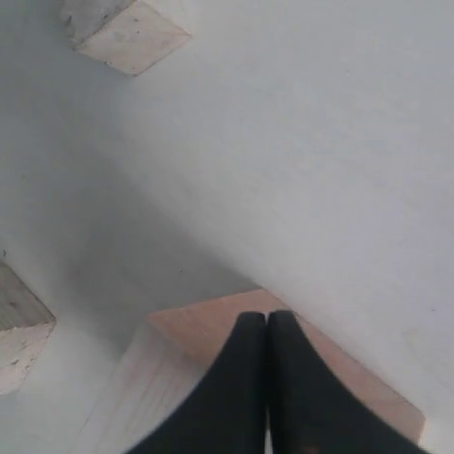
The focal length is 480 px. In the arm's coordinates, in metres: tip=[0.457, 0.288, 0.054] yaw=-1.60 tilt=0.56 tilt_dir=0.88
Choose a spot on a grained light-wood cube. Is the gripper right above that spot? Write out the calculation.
Grained light-wood cube: at (2, 326)
Where the gripper would land: (349, 296)
Error right in the picture ≈ -0.162 m
Error up in the picture ≈ -0.025 m
Picture right, in the arm's axes = (cos(yaw), sin(yaw)) = (cos(-1.60), sin(-1.60)) = (-0.029, -1.000)
Picture up, in the arm's axes = (-sin(yaw), cos(yaw)) = (1.000, -0.029)
Move = error right * picture right + error up * picture up = -0.162 * (-0.029, -1.000) + (-0.025) * (1.000, -0.029) = (-0.020, 0.163) m
Goal = tip + move = (0.457, 0.288) + (-0.020, 0.163) = (0.437, 0.451) m
Length of the move = sqrt((-0.020)^2 + 0.163^2) = 0.164 m
Lined up (within 0.02 m)? 0.164 >= 0.02, so no
